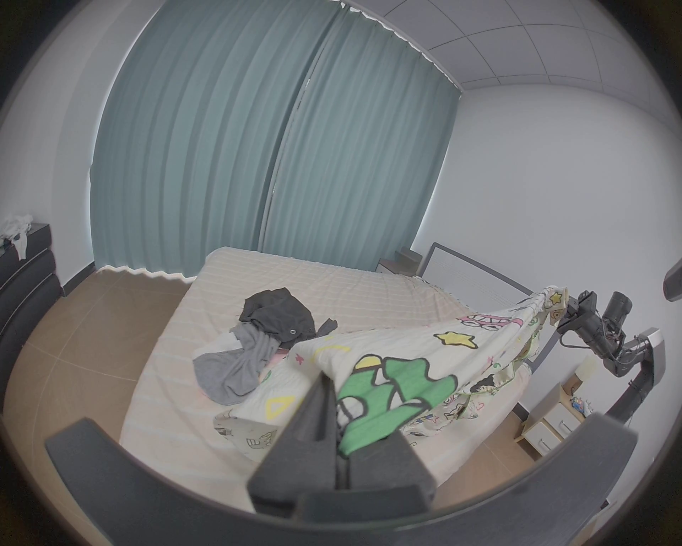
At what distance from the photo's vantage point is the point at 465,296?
1.472 meters

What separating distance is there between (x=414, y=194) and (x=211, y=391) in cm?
226.3

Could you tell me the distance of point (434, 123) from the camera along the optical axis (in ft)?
5.101

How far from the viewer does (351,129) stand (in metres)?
1.327

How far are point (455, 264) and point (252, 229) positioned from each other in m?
1.886

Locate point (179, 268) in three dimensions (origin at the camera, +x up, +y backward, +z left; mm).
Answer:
(35, -1313, 1431)

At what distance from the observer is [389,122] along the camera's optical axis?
1.405 m

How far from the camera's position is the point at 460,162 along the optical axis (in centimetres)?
161.8

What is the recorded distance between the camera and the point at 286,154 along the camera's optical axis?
48.82 inches

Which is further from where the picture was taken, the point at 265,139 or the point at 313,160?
the point at 313,160

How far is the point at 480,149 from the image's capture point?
1387 millimetres

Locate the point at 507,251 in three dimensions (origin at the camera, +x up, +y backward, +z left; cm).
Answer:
(17.5, -117.5, -137.0)

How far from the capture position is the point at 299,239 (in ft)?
5.325

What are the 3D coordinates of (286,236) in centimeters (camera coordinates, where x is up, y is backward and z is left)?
(31.4, -155.5, 47.3)

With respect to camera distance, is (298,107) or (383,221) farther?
(383,221)

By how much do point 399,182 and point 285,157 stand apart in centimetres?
115.5

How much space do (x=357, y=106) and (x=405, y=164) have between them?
74.2 cm

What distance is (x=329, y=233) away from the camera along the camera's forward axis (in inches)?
67.41

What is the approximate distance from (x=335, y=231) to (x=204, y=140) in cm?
134.8

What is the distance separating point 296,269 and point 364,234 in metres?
0.905

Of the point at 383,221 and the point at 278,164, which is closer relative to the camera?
the point at 278,164

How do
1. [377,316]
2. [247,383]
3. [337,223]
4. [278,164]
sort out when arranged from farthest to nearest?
[337,223] → [278,164] → [377,316] → [247,383]

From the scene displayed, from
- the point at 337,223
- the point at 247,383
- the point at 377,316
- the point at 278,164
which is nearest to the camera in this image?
the point at 247,383
